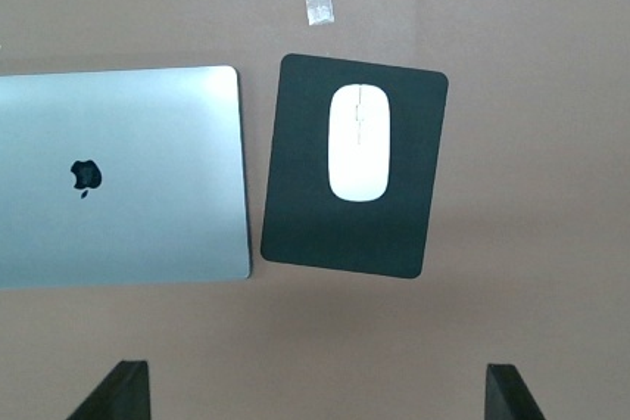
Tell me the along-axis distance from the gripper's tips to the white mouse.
39.9cm
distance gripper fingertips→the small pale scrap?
43.7cm
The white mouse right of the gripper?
Yes
